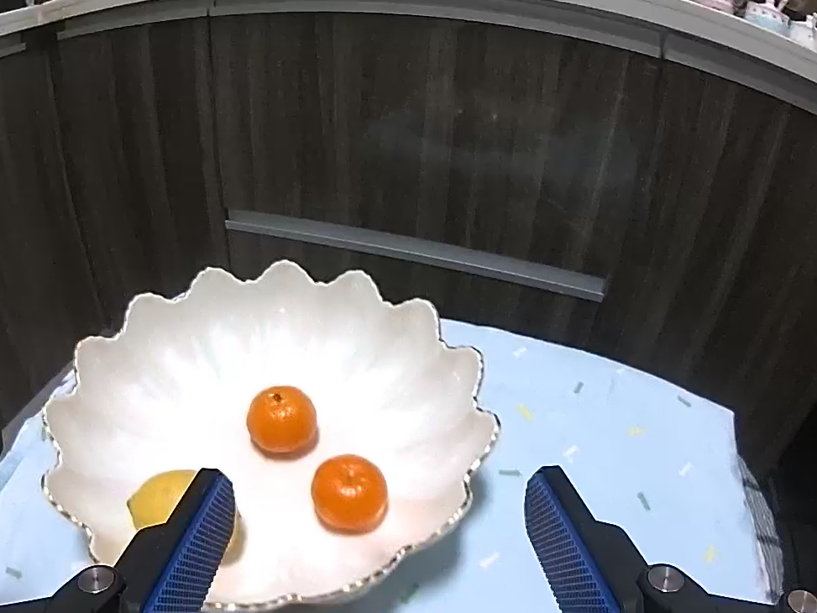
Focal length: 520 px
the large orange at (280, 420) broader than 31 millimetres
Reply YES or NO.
YES
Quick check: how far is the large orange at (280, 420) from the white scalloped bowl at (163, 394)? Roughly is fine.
107 millimetres
